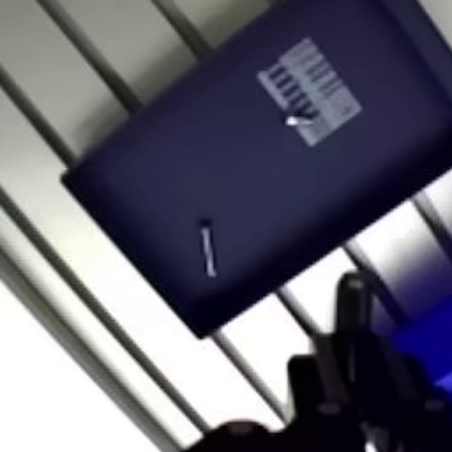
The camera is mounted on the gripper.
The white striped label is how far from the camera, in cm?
It's 35.5 cm away.
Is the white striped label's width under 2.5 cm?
no
